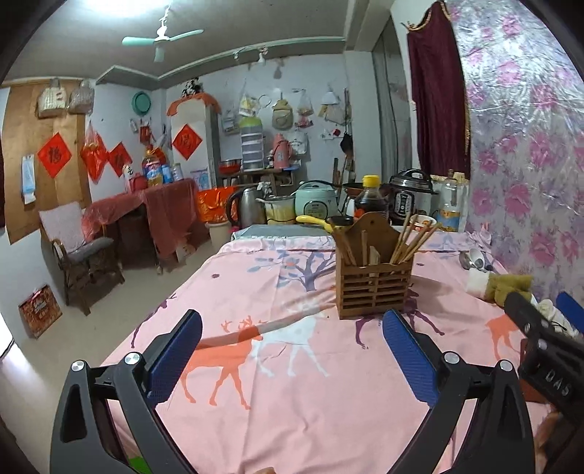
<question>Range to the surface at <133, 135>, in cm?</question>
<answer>The surface at <133, 135> sits about 204.8 cm away.</answer>
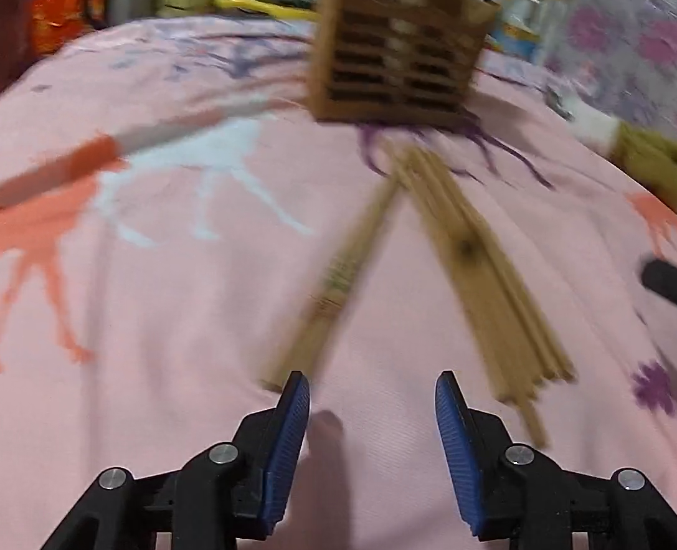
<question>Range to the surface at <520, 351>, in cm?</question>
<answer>The surface at <520, 351> sits about 16.4 cm away.</answer>
